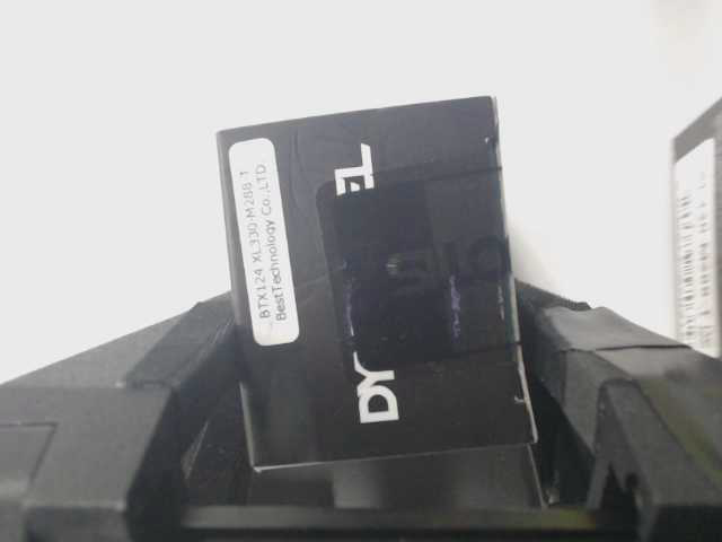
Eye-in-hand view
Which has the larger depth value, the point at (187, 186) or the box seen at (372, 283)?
The point at (187, 186).

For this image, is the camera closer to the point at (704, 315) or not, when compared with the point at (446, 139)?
No.

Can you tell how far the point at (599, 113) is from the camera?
~0.180 meters.

